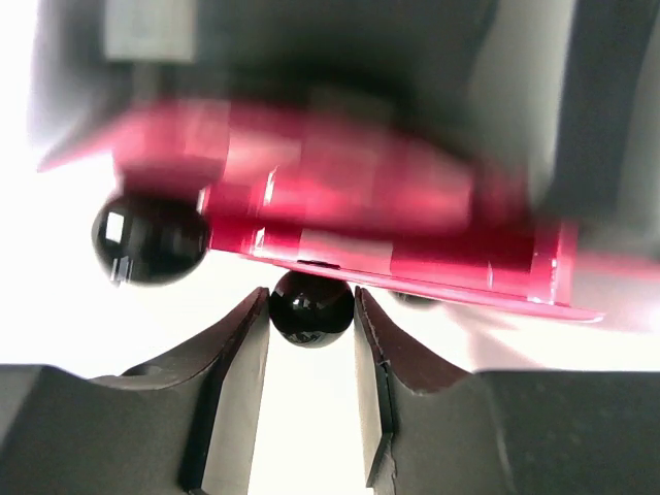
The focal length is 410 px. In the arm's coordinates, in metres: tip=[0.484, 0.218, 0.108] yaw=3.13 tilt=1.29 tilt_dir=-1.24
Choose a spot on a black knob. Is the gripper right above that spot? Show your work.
Black knob: pixel (310, 310)
Going straight down, the gripper lands at: (313, 298)
Gap right in the image ≈ 0.011 m
Gap up in the image ≈ -0.006 m
Image right, in the arm's axes = (cos(yaw), sin(yaw)) = (cos(3.13), sin(3.13)) = (-1.000, 0.012)
Image up, in the arm's axes = (-sin(yaw), cos(yaw)) = (-0.012, -1.000)
Move = gap right × image right + gap up × image up = 0.011 × (-1.000, 0.012) + (-0.006) × (-0.012, -1.000) = (-0.011, 0.006) m
Target = tip + move = (0.484, 0.218) + (-0.011, 0.006) = (0.473, 0.224) m
Distance to move = √((-0.011)² + 0.006²) = 0.013 m
Lined up (within 0.02 m)? 0.013 < 0.02, so yes
